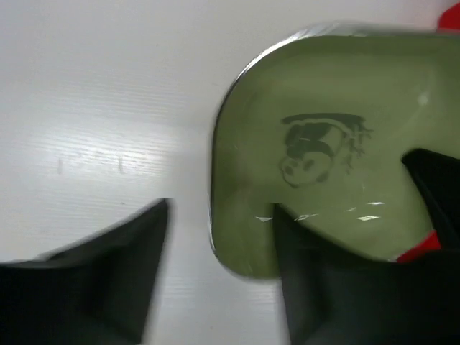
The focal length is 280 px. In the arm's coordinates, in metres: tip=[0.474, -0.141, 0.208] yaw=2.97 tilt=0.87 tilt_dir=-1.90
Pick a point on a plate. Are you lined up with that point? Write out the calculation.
Plate: pixel (323, 144)
Going straight down, the gripper lands at: (197, 184)
Error right in the picture ≈ 0.064 m
Error up in the picture ≈ 0.034 m
Picture right, in the arm's axes = (cos(yaw), sin(yaw)) = (cos(2.97), sin(2.97)) = (-0.985, 0.171)
Picture up, in the arm's axes = (-sin(yaw), cos(yaw)) = (-0.171, -0.985)
Move = error right · picture right + error up · picture up = 0.064 · (-0.985, 0.171) + 0.034 · (-0.171, -0.985) = (-0.069, -0.023) m
Goal = tip + move = (0.474, -0.141) + (-0.069, -0.023) = (0.405, -0.164) m
Distance to move = √((-0.069)² + (-0.023)²) = 0.073 m
Lined up (within 0.02 m)? 0.073 ≥ 0.02, so no
